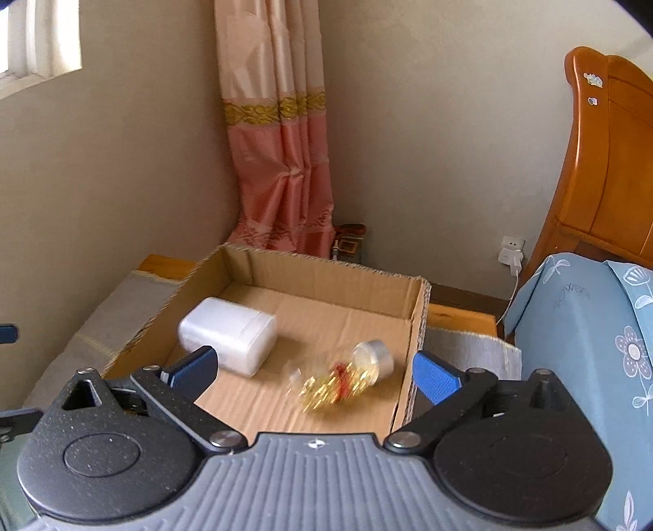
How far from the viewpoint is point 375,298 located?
1.115ft

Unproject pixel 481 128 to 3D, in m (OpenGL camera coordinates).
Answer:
(0.486, 0.443, -0.712)

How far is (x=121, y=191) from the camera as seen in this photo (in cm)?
44.8

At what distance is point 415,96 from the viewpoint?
73.0 centimetres

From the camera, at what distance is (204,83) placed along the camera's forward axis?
0.556 metres

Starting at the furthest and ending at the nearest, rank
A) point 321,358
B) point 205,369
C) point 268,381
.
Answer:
1. point 321,358
2. point 268,381
3. point 205,369

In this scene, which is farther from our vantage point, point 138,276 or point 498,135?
point 498,135

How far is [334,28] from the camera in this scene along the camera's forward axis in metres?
0.666

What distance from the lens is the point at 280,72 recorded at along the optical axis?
0.512 metres

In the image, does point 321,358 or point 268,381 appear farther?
point 321,358

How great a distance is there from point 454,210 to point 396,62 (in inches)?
20.00

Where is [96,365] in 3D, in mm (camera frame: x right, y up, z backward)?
(-279, -110, -301)

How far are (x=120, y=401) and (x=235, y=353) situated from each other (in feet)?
0.626

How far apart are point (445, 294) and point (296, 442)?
1.168m

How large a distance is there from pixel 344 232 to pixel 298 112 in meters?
0.502

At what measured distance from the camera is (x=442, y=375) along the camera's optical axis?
9.9 centimetres

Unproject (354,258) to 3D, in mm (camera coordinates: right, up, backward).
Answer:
(131, 70, -1025)

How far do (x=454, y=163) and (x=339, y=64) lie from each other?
0.459 m

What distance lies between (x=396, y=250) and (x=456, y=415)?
3.501 ft

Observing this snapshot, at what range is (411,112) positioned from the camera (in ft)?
2.515

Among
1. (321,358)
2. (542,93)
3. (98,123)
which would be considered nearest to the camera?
(321,358)

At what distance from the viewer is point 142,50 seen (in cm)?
36.7

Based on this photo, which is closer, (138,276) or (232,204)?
(138,276)
